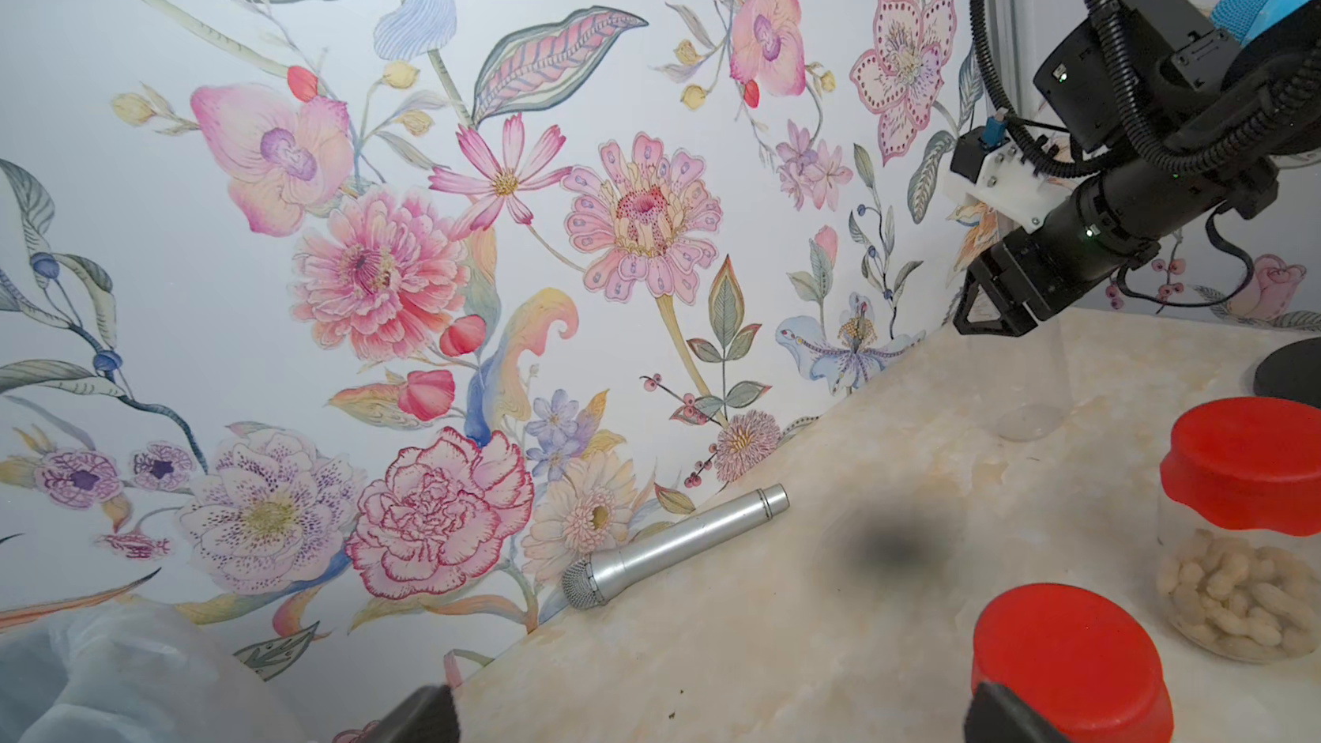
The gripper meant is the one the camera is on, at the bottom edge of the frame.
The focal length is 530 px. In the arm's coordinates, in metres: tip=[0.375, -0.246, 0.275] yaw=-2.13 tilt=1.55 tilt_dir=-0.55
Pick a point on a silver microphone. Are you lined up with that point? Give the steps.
Silver microphone: pixel (596, 577)
Going straight down, the gripper lands: below the picture
Gap right in the picture ≈ -0.198 m
Gap up in the picture ≈ 0.317 m
Picture right, in the arm's axes = (cos(yaw), sin(yaw)) = (cos(-2.13), sin(-2.13)) = (-0.531, -0.848)
Picture up, in the arm's axes = (-sin(yaw), cos(yaw)) = (0.848, -0.531)
Move = gap right × picture right + gap up × picture up = -0.198 × (-0.531, -0.848) + 0.317 × (0.848, -0.531) = (0.374, 0.000) m
New position = tip + move = (0.375, -0.246) + (0.374, 0.000) = (0.749, -0.246) m
Length of the move = √(0.374² + 0.000²) = 0.374 m
Lined up (within 0.02 m)? 0.374 ≥ 0.02, so no
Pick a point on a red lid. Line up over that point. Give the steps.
Red lid: pixel (1060, 643)
Going straight down, the gripper lands: below the picture
Gap right in the picture ≈ 0.102 m
Gap up in the picture ≈ 0.089 m
Picture right, in the arm's axes = (cos(yaw), sin(yaw)) = (cos(-2.13), sin(-2.13)) = (-0.531, -0.848)
Picture up, in the arm's axes = (-sin(yaw), cos(yaw)) = (0.848, -0.531)
Move = gap right × picture right + gap up × picture up = 0.102 × (-0.531, -0.848) + 0.089 × (0.848, -0.531) = (0.021, -0.134) m
New position = tip + move = (0.375, -0.246) + (0.021, -0.134) = (0.396, -0.380) m
Length of the move = √(0.021² + (-0.134)²) = 0.136 m
Lined up already (within 0.02 m)? 0.136 ≥ 0.02, so no
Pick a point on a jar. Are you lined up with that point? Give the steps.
Jar: pixel (1260, 501)
Going straight down, the gripper lands: below the picture
Gap right in the picture ≈ 0.217 m
Gap up in the picture ≈ 0.138 m
Picture right, in the arm's axes = (cos(yaw), sin(yaw)) = (cos(-2.13), sin(-2.13)) = (-0.531, -0.848)
Picture up, in the arm's axes = (-sin(yaw), cos(yaw)) = (0.848, -0.531)
Move = gap right × picture right + gap up × picture up = 0.217 × (-0.531, -0.848) + 0.138 × (0.848, -0.531) = (0.002, -0.257) m
New position = tip + move = (0.375, -0.246) + (0.002, -0.257) = (0.377, -0.503) m
Length of the move = √(0.002² + (-0.257)²) = 0.257 m
Lined up (within 0.02 m)? 0.257 ≥ 0.02, so no
